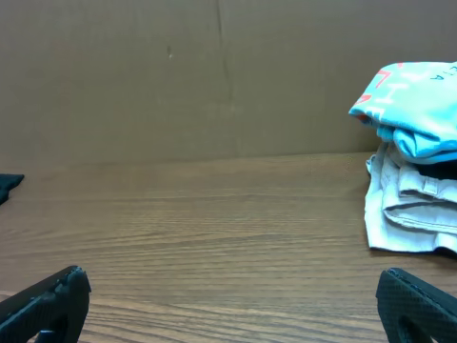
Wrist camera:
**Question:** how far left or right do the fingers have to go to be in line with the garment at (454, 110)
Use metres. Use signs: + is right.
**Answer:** 0.216

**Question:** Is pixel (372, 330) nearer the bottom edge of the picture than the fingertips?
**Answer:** yes

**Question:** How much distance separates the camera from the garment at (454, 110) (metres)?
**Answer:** 0.300

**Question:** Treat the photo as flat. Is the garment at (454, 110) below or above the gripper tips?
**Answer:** above

